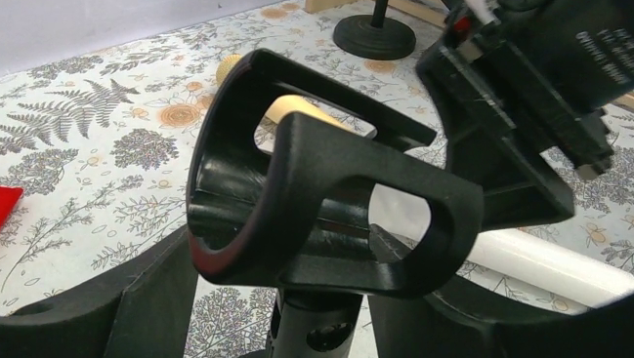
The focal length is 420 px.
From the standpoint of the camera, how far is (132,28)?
1.793ft

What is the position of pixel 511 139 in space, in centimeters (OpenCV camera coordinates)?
(8.7, -1.7, 19.3)

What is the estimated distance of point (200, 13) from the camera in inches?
24.07

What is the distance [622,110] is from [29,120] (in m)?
0.65

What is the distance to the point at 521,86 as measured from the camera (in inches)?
7.30

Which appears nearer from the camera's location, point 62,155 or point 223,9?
point 62,155

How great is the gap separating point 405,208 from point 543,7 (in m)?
0.16

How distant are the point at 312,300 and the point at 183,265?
44 mm

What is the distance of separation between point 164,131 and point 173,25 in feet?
0.88

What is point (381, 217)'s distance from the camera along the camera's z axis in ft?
1.01

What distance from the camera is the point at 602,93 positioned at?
18.6 centimetres

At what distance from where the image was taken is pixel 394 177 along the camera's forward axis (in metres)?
0.07

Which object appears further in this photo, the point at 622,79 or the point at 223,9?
the point at 223,9

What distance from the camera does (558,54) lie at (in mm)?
184

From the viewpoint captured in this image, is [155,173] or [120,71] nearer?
[155,173]

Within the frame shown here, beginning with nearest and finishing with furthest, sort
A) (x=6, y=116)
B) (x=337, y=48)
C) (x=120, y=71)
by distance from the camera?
(x=6, y=116) < (x=120, y=71) < (x=337, y=48)

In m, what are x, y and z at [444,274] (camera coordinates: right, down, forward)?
(0.023, 0.017, 0.078)

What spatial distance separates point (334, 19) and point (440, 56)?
488 mm

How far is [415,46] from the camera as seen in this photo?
1.937 ft

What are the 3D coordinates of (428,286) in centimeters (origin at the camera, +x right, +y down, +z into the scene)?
(2.1, 2.0, 8.1)

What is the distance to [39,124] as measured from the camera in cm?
38.6

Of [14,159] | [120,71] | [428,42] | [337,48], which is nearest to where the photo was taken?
[14,159]

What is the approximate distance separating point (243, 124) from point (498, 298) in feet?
0.20
